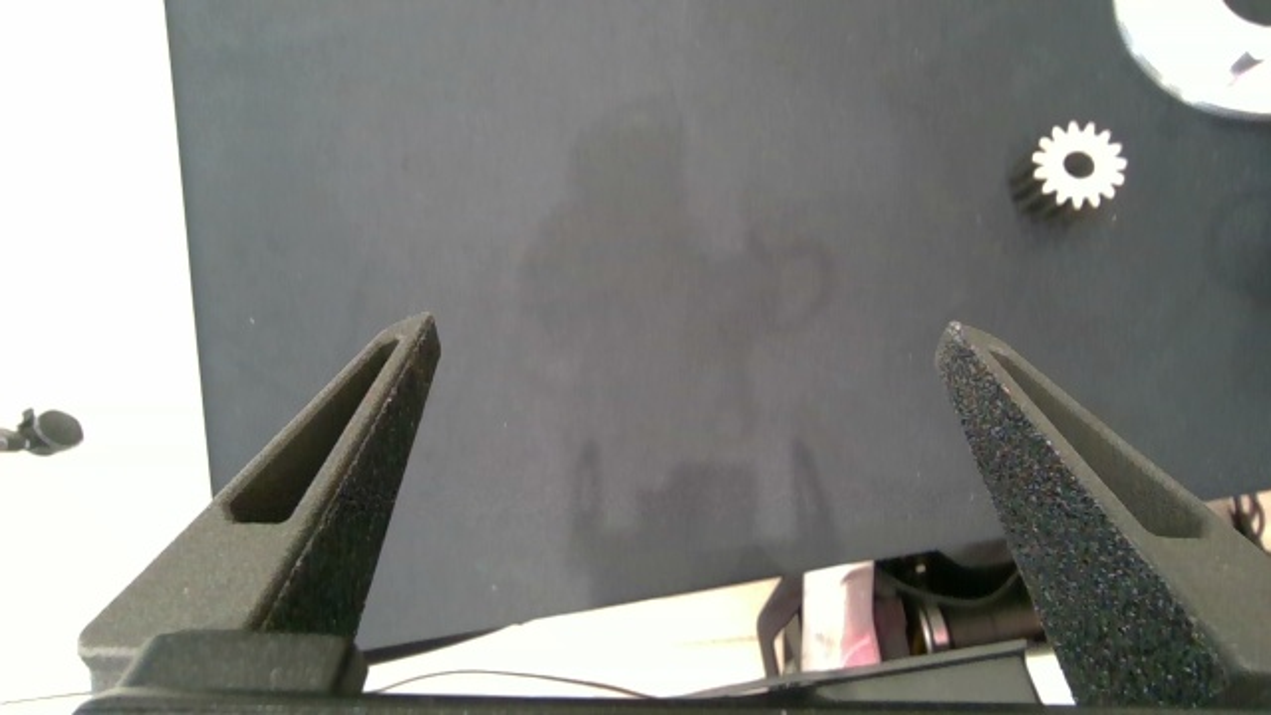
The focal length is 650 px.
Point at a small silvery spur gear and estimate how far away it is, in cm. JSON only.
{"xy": [1069, 175], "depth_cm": 30.8}
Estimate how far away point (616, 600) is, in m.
0.331
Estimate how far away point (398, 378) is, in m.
0.104
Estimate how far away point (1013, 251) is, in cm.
33.2
